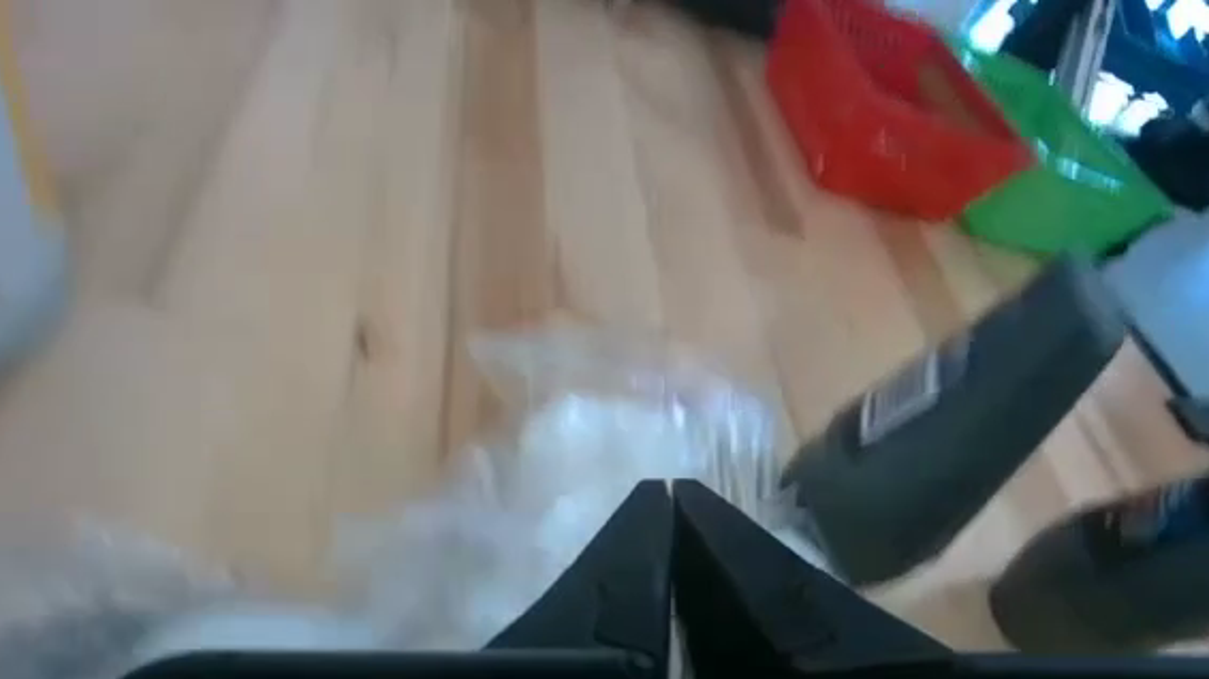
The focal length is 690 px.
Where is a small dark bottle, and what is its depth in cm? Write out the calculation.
Pixel: (1163, 564)
Edge pixels: (1131, 497), (1179, 639)
Apparent size = √((1179 − 1131)² + (639 − 497)²) = 150 px
Actual size ≈ 3.9 cm
Distance from the camera = focal length × actual size / apparent size = 690 × 3.9 / 150 = 17.9 cm
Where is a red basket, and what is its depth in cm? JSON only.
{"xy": [913, 146], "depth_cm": 34.5}
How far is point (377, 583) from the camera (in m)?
0.159
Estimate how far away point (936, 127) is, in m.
0.335
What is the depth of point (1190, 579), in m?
0.178
